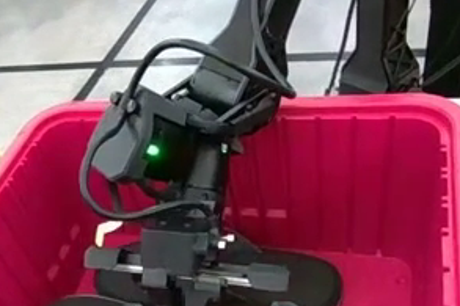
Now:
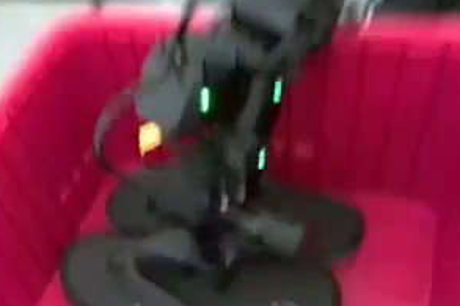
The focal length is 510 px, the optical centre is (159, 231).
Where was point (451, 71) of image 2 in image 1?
[405, 130]
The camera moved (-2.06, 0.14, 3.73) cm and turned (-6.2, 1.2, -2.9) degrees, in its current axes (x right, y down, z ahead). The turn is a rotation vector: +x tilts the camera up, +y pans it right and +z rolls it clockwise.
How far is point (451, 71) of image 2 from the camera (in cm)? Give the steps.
In image 1: (405, 130)
Lens distortion: small
Corrected for the turn = (405, 130) rotated by (6.2, -1.2, 2.9) degrees = (404, 85)
Parallax in x = 404 - 451 = -47 px
Pixels from centre = 404 - 159 = 245 px
Depth = (focal length · move right - pixels from centre · move ahead) / parallax = (510 · (-2.06) - 245 · 3.73) / (-47) = (-1050.6 - 913.85) / (-47) = -1964.45 / (-47) = 41.8 cm
